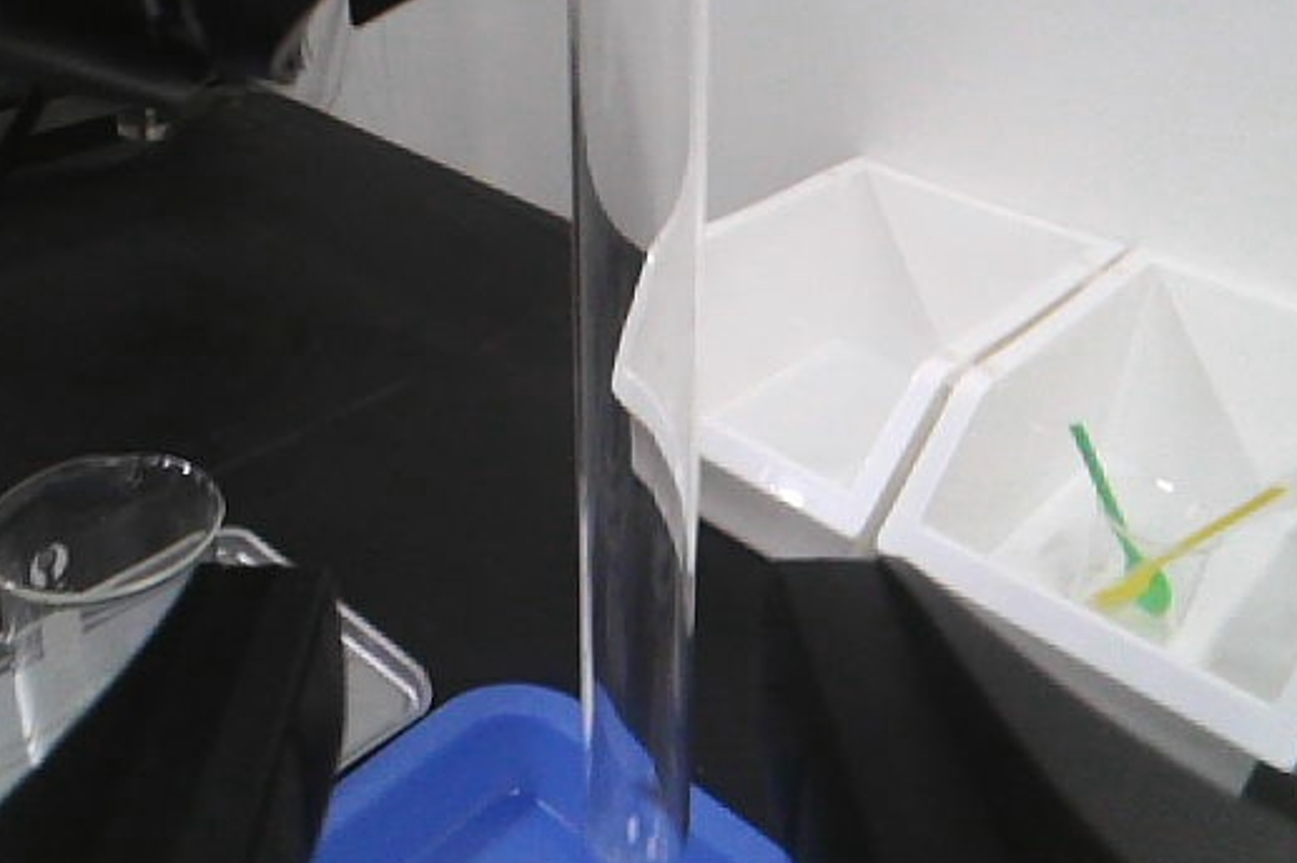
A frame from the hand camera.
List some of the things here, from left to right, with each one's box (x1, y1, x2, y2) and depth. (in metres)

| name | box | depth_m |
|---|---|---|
| white plastic bin | [700, 161, 1121, 557] | 0.709 |
| green plastic utensil | [1069, 421, 1172, 617] | 0.527 |
| yellow plastic utensil | [1091, 484, 1289, 610] | 0.526 |

